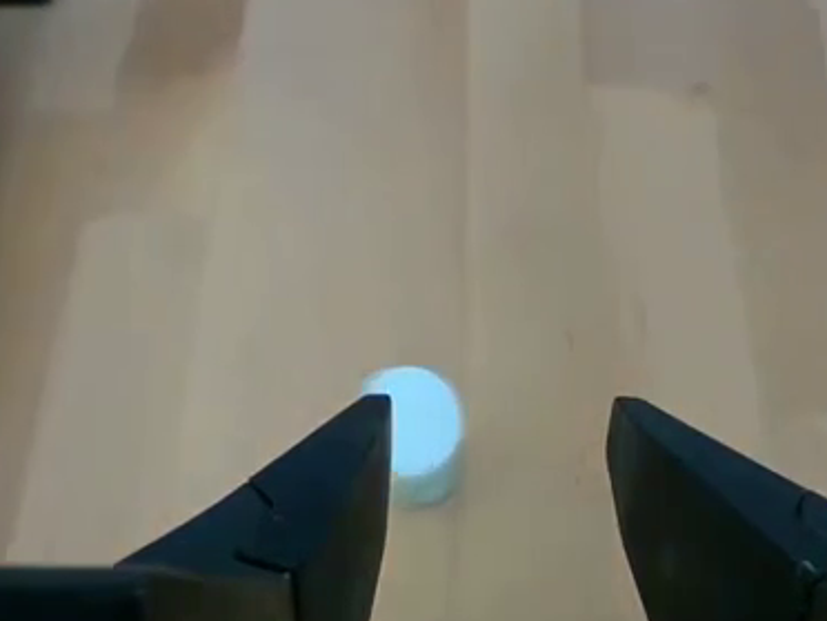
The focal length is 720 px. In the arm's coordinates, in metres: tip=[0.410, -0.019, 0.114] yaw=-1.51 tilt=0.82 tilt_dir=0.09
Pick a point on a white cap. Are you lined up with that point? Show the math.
White cap: at (425, 428)
Where the gripper would land if lowered vertically: (490, 552)
Offset right in the picture ≈ -0.015 m
Offset up in the picture ≈ 0.019 m
Picture right, in the arm's axes = (cos(yaw), sin(yaw)) = (cos(-1.51), sin(-1.51)) = (0.061, -0.998)
Picture up, in the arm's axes = (-sin(yaw), cos(yaw)) = (0.998, 0.061)
Move = offset right * picture right + offset up * picture up = -0.015 * (0.061, -0.998) + 0.019 * (0.998, 0.061) = (0.018, 0.016) m
Target = tip + move = (0.410, -0.019) + (0.018, 0.016) = (0.428, -0.003) m
Distance to move = sqrt(0.018^2 + 0.016^2) = 0.024 m
Lined up (within 0.02 m)? 0.024 >= 0.02, so no
